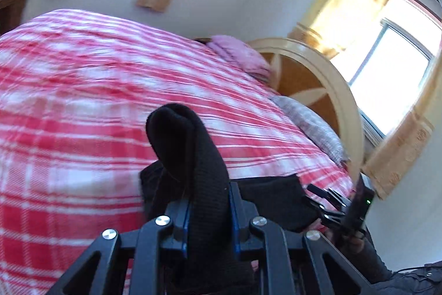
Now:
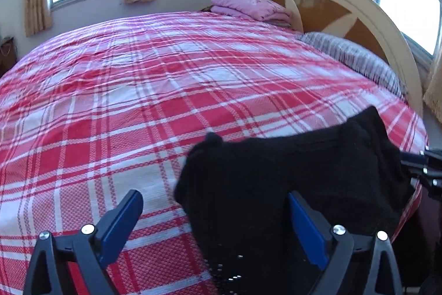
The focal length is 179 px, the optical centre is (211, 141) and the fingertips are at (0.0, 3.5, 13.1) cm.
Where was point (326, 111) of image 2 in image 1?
[272, 164]
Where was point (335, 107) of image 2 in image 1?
[278, 162]
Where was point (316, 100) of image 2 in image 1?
[266, 155]
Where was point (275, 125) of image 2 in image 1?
[231, 165]
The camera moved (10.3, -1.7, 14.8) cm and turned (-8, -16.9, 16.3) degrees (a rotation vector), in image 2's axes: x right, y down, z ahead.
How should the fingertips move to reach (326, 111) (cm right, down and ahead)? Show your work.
Same point in image 1: (272, 164)
Lens distortion: too large to triangulate
Depth ≈ 23.2 cm
Right of the camera ≈ 17.8 cm
Down from the camera ≈ -4.5 cm
From the fingertips = (right, down, depth) - fingertips = (17.8, -4.5, 23.2) - (0.0, 3.5, 13.1) = (17.8, -8.0, 10.1) cm
Between the fingers? no
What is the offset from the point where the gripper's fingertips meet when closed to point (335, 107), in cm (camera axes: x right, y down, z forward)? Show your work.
Same point in image 1: (278, 162)
Lens distortion: too large to triangulate
Depth ≈ 23.9 cm
Right of the camera ≈ 20.3 cm
Down from the camera ≈ -5.5 cm
From the fingertips = (right, down, depth) - fingertips = (20.3, -5.5, 23.9) - (0.0, 3.5, 13.1) = (20.3, -9.0, 10.8) cm
Between the fingers? no
